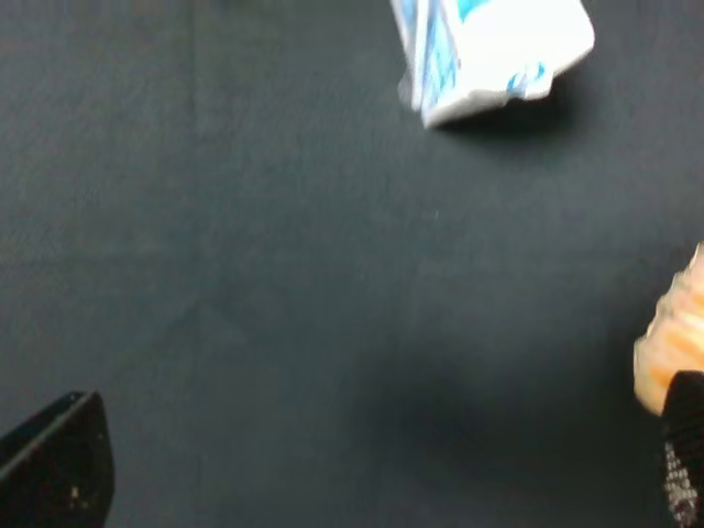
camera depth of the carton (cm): 21.8
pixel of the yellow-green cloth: not in the image
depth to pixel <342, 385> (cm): 32.8
